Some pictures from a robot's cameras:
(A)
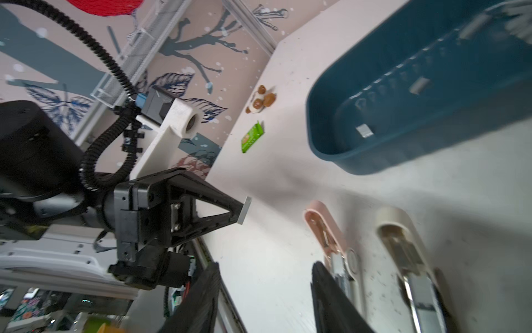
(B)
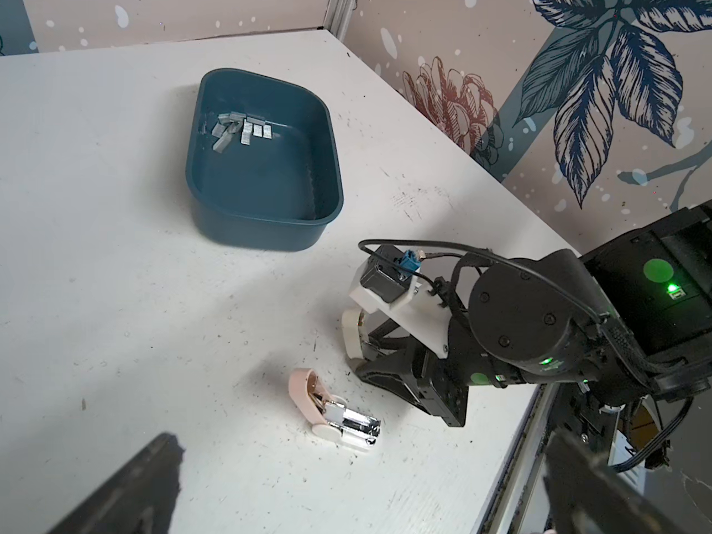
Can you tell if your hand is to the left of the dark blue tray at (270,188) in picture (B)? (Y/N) N
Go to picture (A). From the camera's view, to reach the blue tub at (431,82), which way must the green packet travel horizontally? right
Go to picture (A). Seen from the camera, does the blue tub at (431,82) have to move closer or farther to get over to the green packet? farther
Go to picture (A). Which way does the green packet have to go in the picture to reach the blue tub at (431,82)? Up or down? up
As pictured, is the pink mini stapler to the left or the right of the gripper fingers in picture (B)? left
